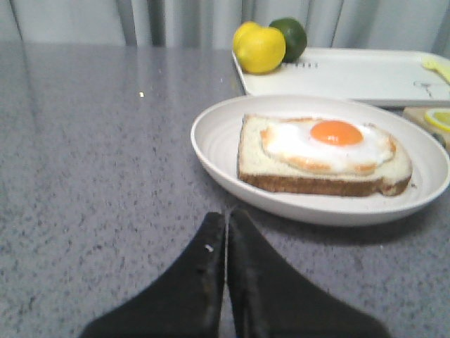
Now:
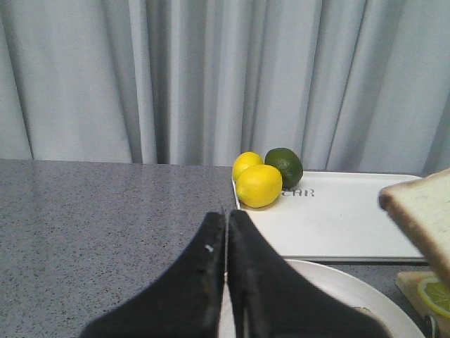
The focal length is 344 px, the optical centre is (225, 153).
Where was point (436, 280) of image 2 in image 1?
[445, 111]
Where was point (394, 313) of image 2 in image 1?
[400, 125]
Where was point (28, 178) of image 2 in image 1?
[18, 53]
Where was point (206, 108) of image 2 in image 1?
out of view
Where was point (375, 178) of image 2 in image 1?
[381, 55]
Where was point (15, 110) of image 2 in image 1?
out of view
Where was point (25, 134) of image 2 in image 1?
[11, 13]
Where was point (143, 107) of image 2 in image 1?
out of view
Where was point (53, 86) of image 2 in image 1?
out of view
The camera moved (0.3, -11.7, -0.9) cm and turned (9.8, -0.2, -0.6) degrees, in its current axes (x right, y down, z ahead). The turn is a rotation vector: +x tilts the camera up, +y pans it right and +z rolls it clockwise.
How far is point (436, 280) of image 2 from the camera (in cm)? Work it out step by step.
In image 1: (445, 111)
Lens distortion: small
With the camera's turn undone = (445, 111) rotated by (-9.8, 0.2, 0.6) degrees = (446, 172)
Disparity in y = 172 - 280 = -108 px
Pixels from centre = 172 - 153 = 19 px
Depth = (focal length * move down - pixels from centre * move ahead) / disparity = (344 * (-11.7) - 19 * (-0.9)) / (-108) = (-4024.8 - (-17.1)) / (-108) = -4007.7 / (-108) = 37.1 cm
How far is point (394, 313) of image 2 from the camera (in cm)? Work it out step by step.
In image 1: (400, 125)
Lens distortion: small
With the camera's turn undone = (400, 125) rotated by (-9.8, 0.2, 0.6) degrees = (402, 186)
Disparity in y = 186 - 313 = -127 px
Pixels from centre = 186 - 153 = 33 px
Depth = (focal length * move down - pixels from centre * move ahead) / disparity = (344 * (-11.7) - 33 * (-0.9)) / (-127) = (-4024.8 - (-29.7)) / (-127) = -3995.1 / (-127) = 31.5 cm
